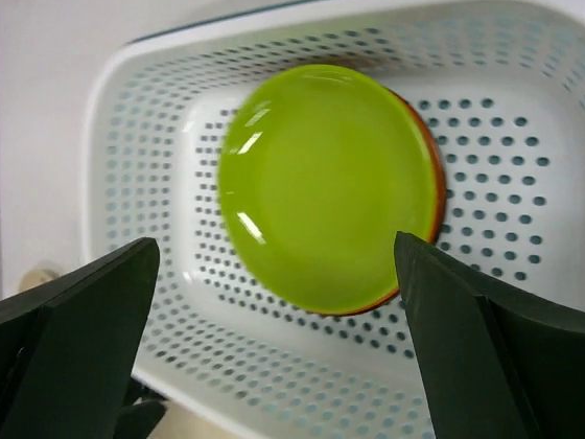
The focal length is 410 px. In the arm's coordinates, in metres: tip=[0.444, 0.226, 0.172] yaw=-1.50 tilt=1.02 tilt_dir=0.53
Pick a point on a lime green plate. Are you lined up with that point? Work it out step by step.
Lime green plate: pixel (328, 167)
Going straight down, the gripper lands at: (389, 223)
Gap right in the image ≈ -0.040 m
Gap up in the image ≈ 0.033 m
Image right, in the arm's axes = (cos(yaw), sin(yaw)) = (cos(-1.50), sin(-1.50)) = (0.071, -0.997)
Image up, in the arm's axes = (-sin(yaw), cos(yaw)) = (0.997, 0.071)
Move = gap right × image right + gap up × image up = -0.040 × (0.071, -0.997) + 0.033 × (0.997, 0.071) = (0.030, 0.042) m
Target = tip + move = (0.444, 0.226) + (0.030, 0.042) = (0.474, 0.268) m
Length of the move = √(0.030² + 0.042²) = 0.052 m
Lined up (within 0.02 m)? 0.052 ≥ 0.02, so no
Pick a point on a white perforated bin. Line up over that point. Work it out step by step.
White perforated bin: pixel (505, 58)
Going straight down, the gripper lands at: (389, 223)
Gap right in the image ≈ 0.059 m
Gap up in the image ≈ 0.084 m
Image right, in the arm's axes = (cos(yaw), sin(yaw)) = (cos(-1.50), sin(-1.50)) = (0.071, -0.997)
Image up, in the arm's axes = (-sin(yaw), cos(yaw)) = (0.997, 0.071)
Move = gap right × image right + gap up × image up = 0.059 × (0.071, -0.997) + 0.084 × (0.997, 0.071) = (0.088, -0.053) m
Target = tip + move = (0.444, 0.226) + (0.088, -0.053) = (0.532, 0.173) m
Length of the move = √(0.088² + (-0.053)²) = 0.103 m
Lined up to begin with (within 0.02 m)? 0.103 ≥ 0.02, so no
